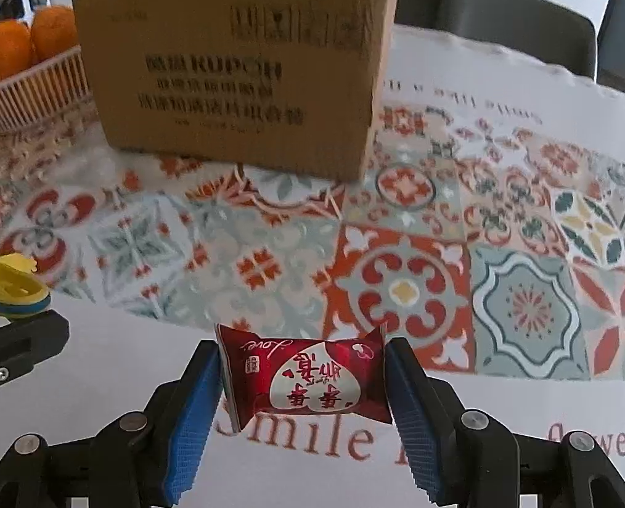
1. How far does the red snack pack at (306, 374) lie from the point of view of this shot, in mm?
105 mm
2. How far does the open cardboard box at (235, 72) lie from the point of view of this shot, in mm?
228 mm
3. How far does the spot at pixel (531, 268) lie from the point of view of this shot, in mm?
248 mm
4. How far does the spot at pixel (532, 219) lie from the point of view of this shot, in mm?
279 mm
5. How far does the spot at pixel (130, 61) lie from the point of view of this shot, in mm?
231 mm
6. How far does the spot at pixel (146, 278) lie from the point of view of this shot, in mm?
230 mm
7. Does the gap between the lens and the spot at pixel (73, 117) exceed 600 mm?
nope
